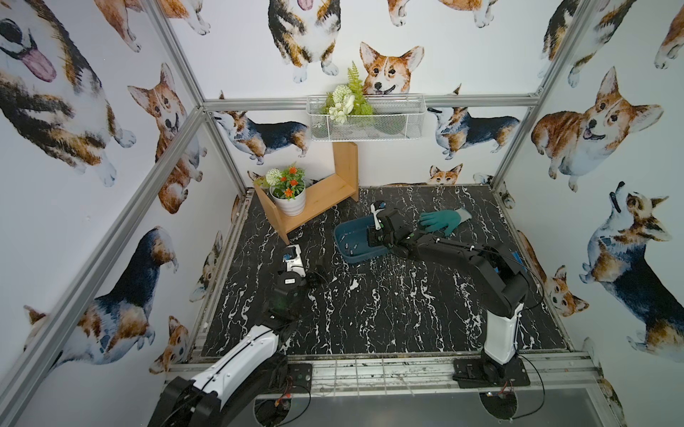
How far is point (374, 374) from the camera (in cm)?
77.2
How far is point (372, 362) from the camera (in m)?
0.789
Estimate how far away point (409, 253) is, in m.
0.708
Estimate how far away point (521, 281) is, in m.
0.532
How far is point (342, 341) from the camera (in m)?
0.818
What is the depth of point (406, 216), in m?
1.141
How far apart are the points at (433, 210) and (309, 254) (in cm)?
55.5
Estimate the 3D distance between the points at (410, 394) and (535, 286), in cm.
57.2
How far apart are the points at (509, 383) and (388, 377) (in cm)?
33.6
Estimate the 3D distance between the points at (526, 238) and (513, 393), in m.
0.584
